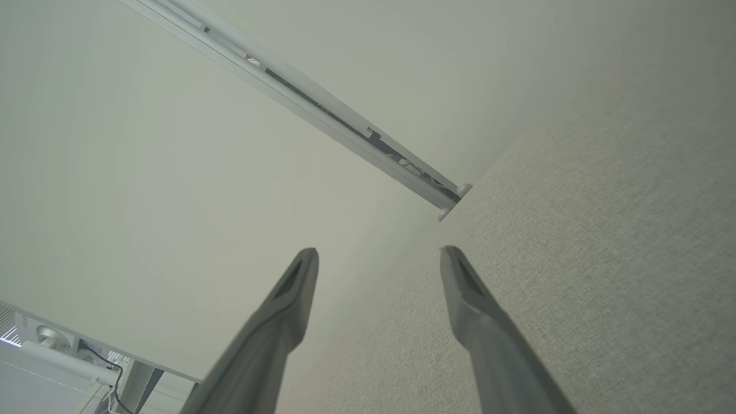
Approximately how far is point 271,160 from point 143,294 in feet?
1.929

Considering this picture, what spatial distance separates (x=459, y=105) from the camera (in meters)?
0.655

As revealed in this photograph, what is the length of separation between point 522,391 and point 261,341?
0.190 ft

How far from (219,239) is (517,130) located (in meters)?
0.777

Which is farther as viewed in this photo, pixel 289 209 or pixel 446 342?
pixel 289 209

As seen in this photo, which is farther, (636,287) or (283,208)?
(283,208)

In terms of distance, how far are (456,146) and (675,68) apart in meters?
0.455

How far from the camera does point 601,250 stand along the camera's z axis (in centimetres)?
20.4

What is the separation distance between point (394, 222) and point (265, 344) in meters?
0.705

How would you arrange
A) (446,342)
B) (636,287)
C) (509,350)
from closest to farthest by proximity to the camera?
(509,350) → (636,287) → (446,342)

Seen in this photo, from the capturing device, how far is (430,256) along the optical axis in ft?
1.363

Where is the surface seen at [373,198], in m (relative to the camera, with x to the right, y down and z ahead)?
(0.013, -0.021, 0.745)

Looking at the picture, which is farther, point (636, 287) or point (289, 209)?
point (289, 209)

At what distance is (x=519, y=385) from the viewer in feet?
0.194

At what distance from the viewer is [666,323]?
148 mm

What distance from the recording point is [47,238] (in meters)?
0.811

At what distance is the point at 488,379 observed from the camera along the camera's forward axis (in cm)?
6.8

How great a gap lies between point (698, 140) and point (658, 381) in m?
0.161

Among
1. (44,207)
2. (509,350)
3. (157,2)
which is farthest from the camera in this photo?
(44,207)

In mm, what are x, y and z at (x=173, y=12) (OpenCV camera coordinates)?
(-377, -378, 609)

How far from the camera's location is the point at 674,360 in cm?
13.6

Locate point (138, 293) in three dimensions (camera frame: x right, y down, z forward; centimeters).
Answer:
(-67.7, 25.5, 87.6)

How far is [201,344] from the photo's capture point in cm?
94.9
